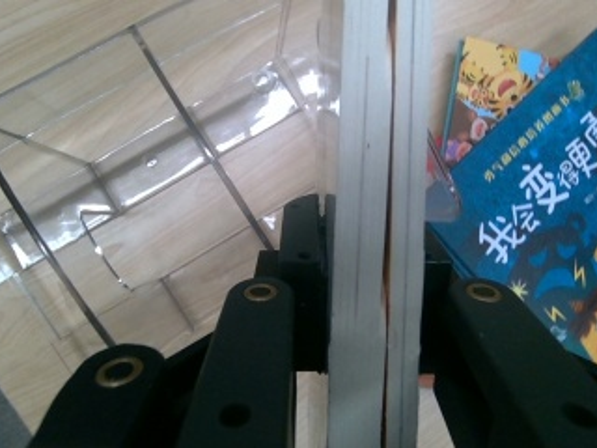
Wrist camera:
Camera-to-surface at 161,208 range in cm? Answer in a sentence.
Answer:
The depth is 29.9 centimetres.
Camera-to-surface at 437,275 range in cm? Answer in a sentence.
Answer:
The depth is 7.9 centimetres.
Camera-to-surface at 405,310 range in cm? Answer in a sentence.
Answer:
The depth is 7.2 centimetres.
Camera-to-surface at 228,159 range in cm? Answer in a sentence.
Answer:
The depth is 30.3 centimetres.
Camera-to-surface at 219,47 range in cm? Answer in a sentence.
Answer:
The depth is 30.1 centimetres.
